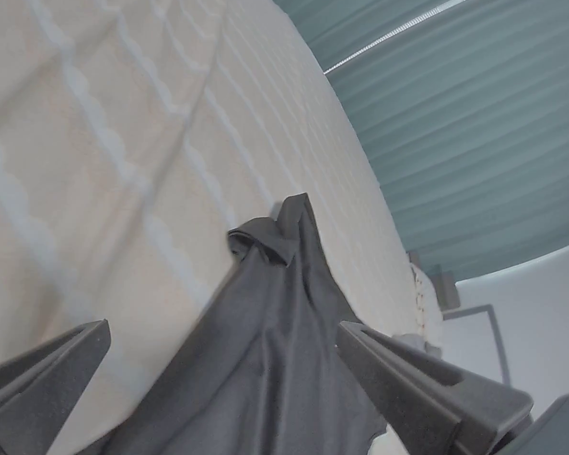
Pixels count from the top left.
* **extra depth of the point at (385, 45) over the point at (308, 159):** 71.7 centimetres
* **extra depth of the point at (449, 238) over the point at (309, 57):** 73.0 centimetres
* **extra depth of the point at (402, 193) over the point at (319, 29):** 36.8 centimetres
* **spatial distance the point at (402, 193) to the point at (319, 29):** 110.2 centimetres
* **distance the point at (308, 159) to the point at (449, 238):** 163.7 centimetres
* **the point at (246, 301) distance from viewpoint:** 19.8 centimetres
